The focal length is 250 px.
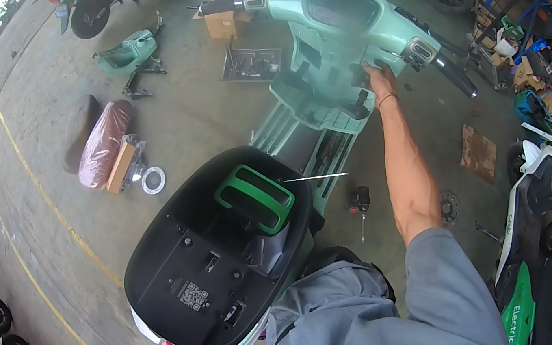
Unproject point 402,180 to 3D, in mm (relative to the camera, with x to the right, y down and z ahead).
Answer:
(213, 11, 387)

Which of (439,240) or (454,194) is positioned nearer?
(439,240)

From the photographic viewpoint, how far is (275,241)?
0.567 metres

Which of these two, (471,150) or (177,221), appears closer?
(177,221)

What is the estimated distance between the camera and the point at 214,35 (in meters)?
1.663

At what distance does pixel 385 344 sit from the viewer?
0.199 meters

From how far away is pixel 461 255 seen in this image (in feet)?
0.735

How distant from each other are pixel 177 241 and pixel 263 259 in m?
0.214

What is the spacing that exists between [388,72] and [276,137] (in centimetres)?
65.5

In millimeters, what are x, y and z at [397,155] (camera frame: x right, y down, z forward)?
(219, -34, 417)

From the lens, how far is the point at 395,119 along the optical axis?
44.8 cm

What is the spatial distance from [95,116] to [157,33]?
2.759 feet

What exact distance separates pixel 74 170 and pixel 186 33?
134.3 cm

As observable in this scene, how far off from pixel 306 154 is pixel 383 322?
2.733 feet

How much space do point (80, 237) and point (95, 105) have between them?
1.012 meters

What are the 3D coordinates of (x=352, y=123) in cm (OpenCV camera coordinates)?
(26.1, -17.1, 82.7)

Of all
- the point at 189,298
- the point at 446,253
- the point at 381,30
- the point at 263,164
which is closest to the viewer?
the point at 446,253

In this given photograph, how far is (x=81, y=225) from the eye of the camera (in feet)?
4.498

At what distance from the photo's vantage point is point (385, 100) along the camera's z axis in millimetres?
477

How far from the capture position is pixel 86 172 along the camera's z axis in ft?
4.431

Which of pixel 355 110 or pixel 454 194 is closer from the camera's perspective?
pixel 355 110

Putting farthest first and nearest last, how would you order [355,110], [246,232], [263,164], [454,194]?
[454,194] → [355,110] → [263,164] → [246,232]

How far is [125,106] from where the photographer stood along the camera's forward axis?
1487mm
